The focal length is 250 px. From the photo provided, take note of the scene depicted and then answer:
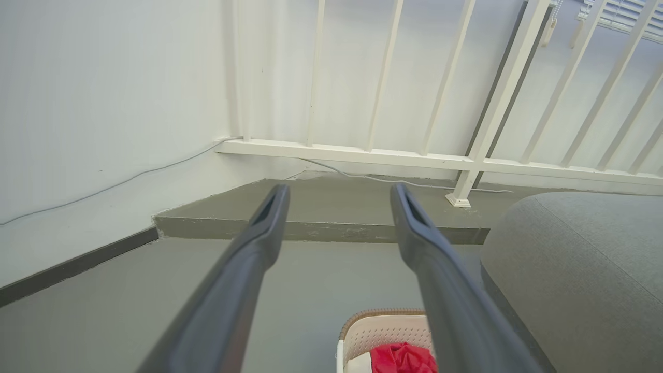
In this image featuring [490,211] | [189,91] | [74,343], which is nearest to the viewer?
[74,343]

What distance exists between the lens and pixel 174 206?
0.718 m

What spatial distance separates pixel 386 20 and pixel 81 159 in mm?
928

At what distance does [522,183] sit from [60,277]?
164.7 centimetres

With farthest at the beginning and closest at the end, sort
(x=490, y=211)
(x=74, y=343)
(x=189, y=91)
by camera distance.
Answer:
(x=490, y=211) > (x=189, y=91) > (x=74, y=343)

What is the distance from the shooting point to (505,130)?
101.6 centimetres

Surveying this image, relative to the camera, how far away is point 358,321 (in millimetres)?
452

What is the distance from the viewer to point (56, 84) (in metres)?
0.430

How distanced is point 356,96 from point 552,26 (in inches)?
25.21

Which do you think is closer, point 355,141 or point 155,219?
point 155,219

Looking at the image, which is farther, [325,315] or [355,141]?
[355,141]

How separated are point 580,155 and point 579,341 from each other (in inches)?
32.52

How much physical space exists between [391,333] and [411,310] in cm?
6.3

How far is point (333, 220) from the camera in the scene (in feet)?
2.529

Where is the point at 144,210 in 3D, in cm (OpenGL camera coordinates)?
(-49.4, -8.6, -65.4)

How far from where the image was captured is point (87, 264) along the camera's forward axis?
58.9 cm

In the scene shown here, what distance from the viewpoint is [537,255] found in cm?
49.1

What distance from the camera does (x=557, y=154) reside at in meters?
0.934

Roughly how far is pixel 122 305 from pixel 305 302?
0.403 metres

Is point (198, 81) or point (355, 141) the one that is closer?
point (198, 81)

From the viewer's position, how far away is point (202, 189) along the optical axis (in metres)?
0.765

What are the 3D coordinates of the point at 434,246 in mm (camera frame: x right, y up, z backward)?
(30, -20, -73)

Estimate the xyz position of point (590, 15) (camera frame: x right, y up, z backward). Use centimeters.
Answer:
(74.8, 47.1, -67.3)
